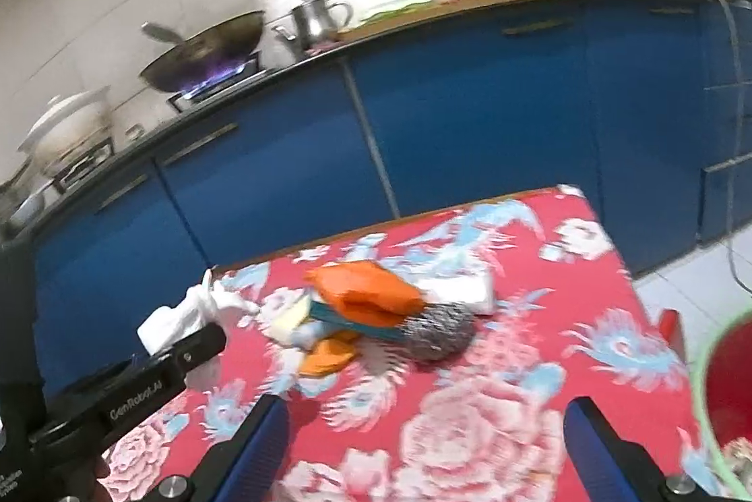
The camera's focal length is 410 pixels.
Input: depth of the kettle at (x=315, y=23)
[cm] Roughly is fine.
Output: About 87 cm.
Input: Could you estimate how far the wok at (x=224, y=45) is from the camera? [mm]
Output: Close to 665 mm.
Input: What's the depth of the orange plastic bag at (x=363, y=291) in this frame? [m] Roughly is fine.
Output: Its depth is about 0.29 m.
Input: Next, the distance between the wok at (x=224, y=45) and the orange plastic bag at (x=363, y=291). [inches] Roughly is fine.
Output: They're about 29 in apart.
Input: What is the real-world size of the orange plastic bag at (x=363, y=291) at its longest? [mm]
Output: It measures roughly 74 mm.
